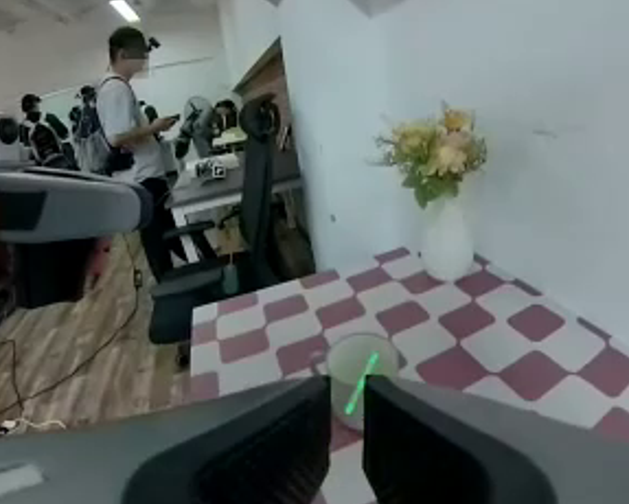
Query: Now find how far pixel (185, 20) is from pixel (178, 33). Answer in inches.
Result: 9.3 in
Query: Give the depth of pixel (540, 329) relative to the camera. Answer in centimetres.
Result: 45.0 cm
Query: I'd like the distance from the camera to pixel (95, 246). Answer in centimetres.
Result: 20.4 cm
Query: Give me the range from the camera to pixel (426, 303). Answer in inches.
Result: 22.7 in
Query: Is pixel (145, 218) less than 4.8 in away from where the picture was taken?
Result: no
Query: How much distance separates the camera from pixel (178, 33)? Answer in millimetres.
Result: 4568 mm
